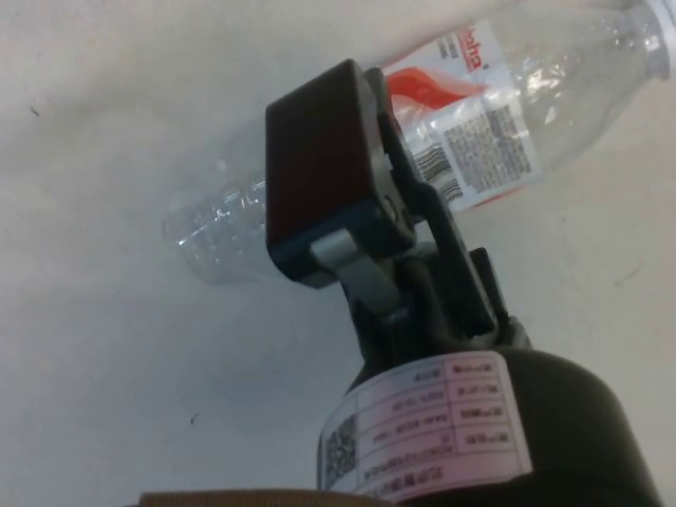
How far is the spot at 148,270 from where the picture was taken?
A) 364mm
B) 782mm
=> A)
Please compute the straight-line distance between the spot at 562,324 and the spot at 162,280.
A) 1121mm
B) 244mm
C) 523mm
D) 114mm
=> B)
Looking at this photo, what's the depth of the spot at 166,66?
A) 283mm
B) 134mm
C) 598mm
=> A)
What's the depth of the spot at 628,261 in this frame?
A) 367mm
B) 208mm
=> A)
